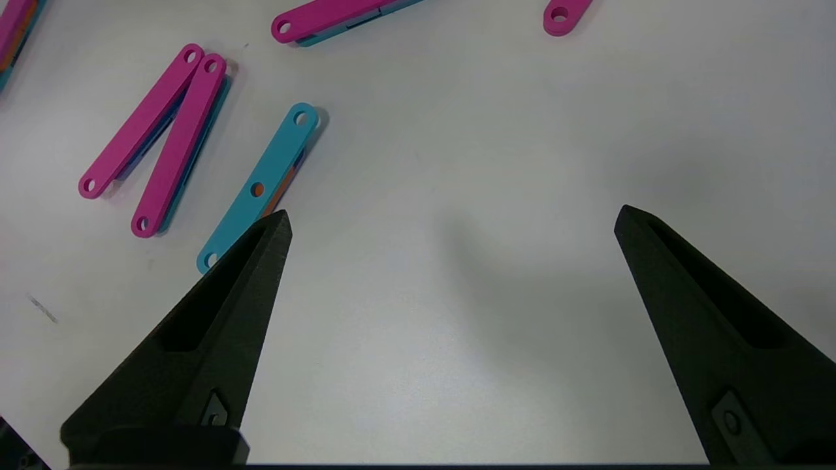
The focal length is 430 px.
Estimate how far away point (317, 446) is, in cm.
22.8
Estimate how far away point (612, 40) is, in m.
0.229
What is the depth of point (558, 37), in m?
0.237
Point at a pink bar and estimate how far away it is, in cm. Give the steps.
Position in the image: (132, 136)
Opposite edges: (84, 196), (200, 48)
Span in pixels = sqrt((200 - 84)^2 + (196 - 48)^2) = 188 px
Actual span ≈ 12.8 cm
Distance from the camera = focal length * actual span / span in pixels = 430 * 12.8 / 188 = 29.3 cm
